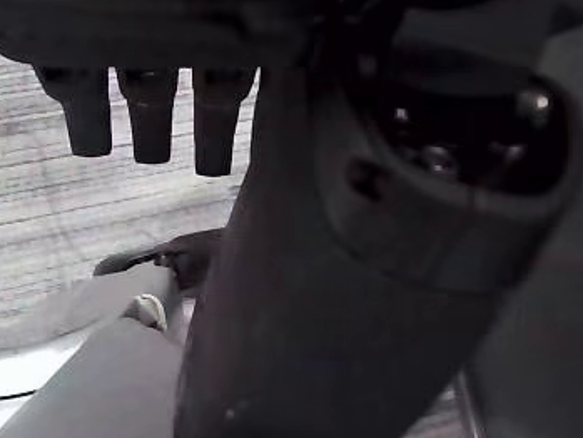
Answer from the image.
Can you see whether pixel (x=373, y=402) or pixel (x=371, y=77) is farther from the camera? pixel (x=373, y=402)
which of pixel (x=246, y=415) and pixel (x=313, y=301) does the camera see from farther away pixel (x=246, y=415)
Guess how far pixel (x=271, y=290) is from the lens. ~0.085 m
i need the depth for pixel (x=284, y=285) ~0.082 m
